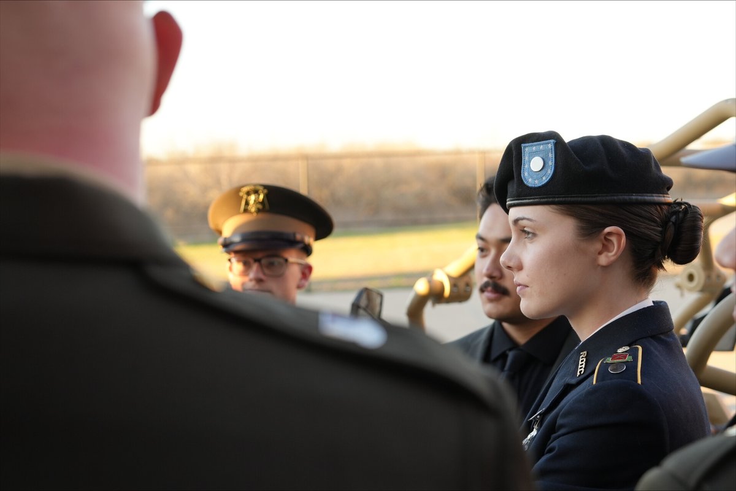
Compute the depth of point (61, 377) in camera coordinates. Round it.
About 41 inches.

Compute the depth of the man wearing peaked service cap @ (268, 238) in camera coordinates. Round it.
About 89 inches.

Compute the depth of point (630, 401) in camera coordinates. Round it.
About 58 inches.

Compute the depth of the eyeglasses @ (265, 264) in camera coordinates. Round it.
About 89 inches.

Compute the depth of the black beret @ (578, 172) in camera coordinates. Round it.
About 63 inches.

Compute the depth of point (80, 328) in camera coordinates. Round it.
About 41 inches.

